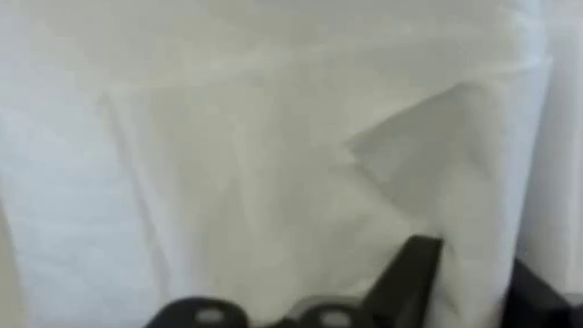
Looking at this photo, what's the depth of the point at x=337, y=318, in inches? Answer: 4.9 in
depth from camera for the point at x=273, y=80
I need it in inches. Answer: 6.2 in
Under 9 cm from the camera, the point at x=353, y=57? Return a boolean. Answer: false
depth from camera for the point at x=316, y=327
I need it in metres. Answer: 0.119 m
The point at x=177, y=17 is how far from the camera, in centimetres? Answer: 15.4 cm
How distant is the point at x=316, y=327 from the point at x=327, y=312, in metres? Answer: 0.007 m
